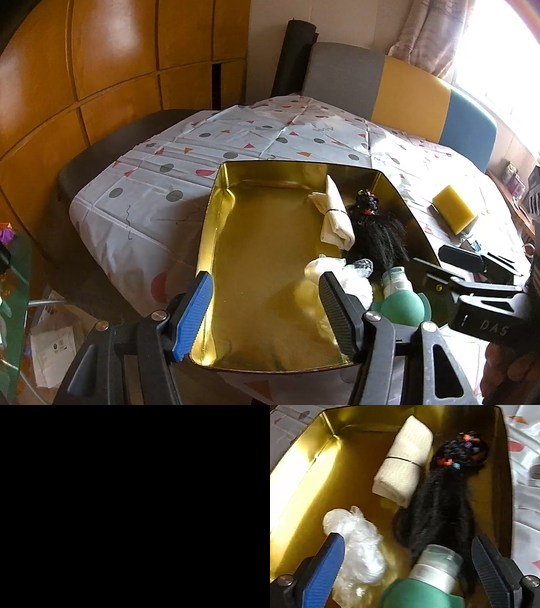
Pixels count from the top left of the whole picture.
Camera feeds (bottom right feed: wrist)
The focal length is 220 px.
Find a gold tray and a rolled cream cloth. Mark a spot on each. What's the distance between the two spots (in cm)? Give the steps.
Gold tray: at (324, 478), depth ≈ 29.1 cm
Rolled cream cloth: at (404, 464), depth ≈ 22.6 cm
Offset in the image plane ≈ 11.4 cm
Depth offset = 29.1 - 22.6 = 6.5 cm
Total distance = sqrt(offset in the image plane^2 + depth offset^2) = sqrt(11.4^2 + 6.5^2) = 13.1 cm
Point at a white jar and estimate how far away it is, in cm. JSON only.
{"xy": [434, 576], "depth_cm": 15.0}
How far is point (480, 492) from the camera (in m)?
0.228
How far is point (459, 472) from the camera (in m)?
0.201
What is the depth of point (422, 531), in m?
0.178
